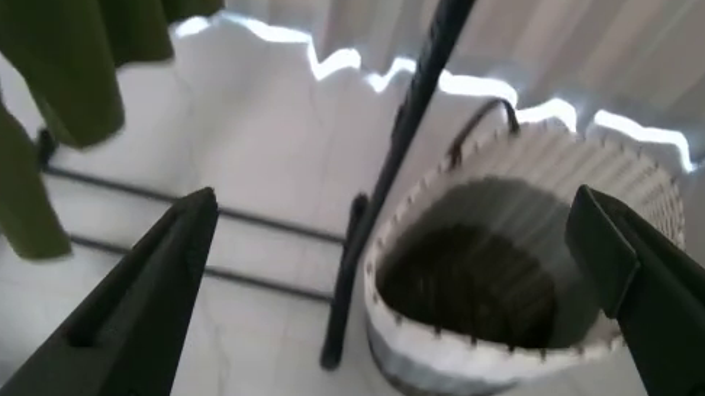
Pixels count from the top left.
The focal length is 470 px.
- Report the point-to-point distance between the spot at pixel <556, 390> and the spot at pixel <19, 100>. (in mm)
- Roughly 1345mm.
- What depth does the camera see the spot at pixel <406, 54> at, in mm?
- Roughly 1240mm.
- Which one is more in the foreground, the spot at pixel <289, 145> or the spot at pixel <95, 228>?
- The spot at pixel <95, 228>.
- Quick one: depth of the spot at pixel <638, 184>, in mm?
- Roughly 735mm.
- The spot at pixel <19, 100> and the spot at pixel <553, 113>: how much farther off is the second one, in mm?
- Roughly 254mm.
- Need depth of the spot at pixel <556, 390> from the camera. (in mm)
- Roughly 940mm.
